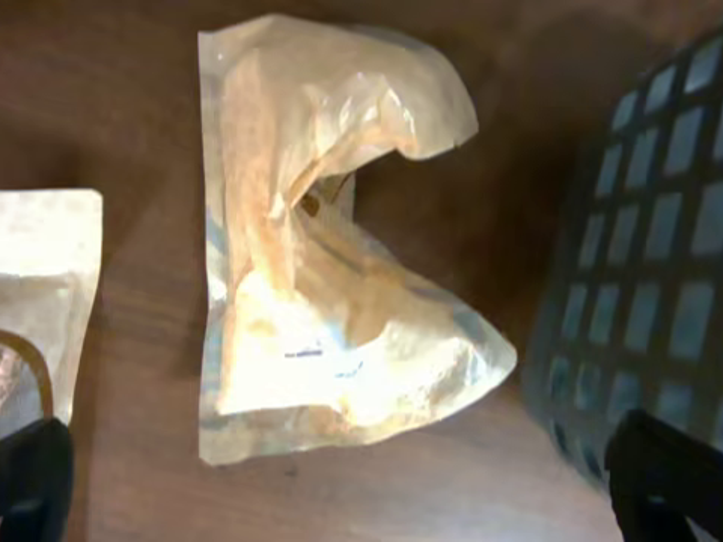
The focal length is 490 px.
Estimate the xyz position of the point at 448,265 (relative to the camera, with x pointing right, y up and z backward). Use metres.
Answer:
(0.048, 0.003, -0.270)

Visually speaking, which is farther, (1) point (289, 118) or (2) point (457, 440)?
(2) point (457, 440)

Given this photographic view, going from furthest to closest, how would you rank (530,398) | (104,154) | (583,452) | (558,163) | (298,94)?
1. (558,163)
2. (530,398)
3. (104,154)
4. (583,452)
5. (298,94)

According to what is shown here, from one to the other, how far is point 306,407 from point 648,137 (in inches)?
7.56

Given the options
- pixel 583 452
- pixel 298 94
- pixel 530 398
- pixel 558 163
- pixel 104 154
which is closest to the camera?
pixel 298 94

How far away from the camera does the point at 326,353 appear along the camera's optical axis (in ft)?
0.592

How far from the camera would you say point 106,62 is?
0.233 meters

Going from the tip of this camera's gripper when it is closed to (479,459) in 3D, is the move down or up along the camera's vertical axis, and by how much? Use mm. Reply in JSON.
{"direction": "down", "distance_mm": 72}

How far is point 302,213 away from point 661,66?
0.575 ft

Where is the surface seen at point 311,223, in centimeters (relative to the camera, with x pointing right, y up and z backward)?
(-2.2, 2.0, -21.0)

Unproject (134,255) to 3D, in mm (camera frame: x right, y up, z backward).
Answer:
(-109, 8, -234)

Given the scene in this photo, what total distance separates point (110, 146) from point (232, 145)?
0.216 feet

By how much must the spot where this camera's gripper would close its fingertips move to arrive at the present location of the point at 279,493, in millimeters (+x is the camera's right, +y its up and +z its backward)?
(-40, -79, -152)

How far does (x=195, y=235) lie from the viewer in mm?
241

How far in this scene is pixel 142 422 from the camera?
233 millimetres

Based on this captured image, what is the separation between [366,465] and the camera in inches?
10.13

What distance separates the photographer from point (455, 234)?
27.2cm

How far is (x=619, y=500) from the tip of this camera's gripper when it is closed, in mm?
50

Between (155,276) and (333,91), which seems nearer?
(333,91)

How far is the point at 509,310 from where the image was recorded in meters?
0.278

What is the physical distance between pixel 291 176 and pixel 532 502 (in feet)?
0.754

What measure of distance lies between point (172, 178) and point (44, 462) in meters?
0.183

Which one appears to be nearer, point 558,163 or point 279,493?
point 279,493

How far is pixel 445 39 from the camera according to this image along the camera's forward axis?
27.3cm

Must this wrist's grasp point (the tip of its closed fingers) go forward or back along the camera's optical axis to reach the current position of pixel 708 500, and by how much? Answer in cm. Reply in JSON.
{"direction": "back", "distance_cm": 2.8}

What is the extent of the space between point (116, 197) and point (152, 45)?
7.7 centimetres

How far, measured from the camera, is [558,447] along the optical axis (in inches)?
9.20
